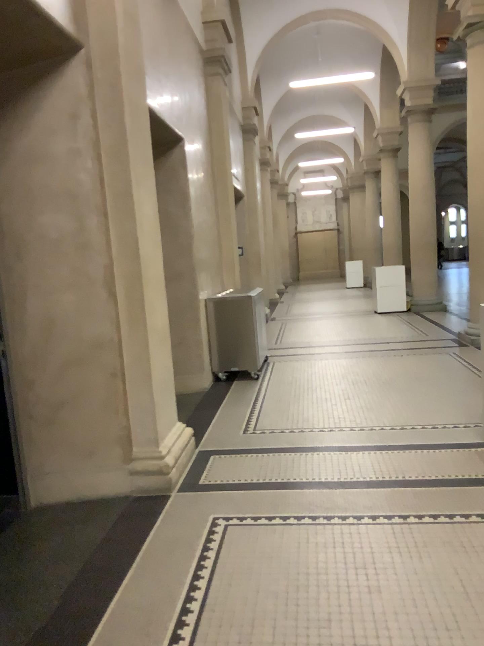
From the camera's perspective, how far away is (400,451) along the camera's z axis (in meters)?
3.72

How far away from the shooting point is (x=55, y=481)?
11.0 ft

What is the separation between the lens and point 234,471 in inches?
142

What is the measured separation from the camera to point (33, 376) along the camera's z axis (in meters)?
3.25

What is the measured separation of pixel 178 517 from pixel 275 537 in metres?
0.61

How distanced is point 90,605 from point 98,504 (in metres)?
1.00

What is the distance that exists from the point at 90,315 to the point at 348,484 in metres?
1.90

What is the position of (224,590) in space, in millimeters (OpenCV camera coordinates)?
(-82, 1181, 2328)

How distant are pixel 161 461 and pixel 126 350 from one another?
781mm

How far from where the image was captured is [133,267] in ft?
10.9

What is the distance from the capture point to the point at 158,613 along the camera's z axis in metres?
2.21

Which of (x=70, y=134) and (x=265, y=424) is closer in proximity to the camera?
(x=70, y=134)

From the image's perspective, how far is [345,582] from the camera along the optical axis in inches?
91.3

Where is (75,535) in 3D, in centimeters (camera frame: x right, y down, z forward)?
(-92, 118, 292)

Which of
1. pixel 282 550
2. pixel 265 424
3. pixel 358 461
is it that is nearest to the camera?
pixel 282 550

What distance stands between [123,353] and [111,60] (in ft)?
5.93

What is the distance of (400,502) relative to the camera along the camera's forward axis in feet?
9.84

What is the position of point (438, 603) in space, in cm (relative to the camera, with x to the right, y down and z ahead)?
(79, 114, 214)

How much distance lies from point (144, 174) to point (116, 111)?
0.41m

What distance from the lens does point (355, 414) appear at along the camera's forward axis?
4621 millimetres

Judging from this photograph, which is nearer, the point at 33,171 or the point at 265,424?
the point at 33,171

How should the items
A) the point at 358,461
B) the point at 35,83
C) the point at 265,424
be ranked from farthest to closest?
the point at 265,424 → the point at 358,461 → the point at 35,83
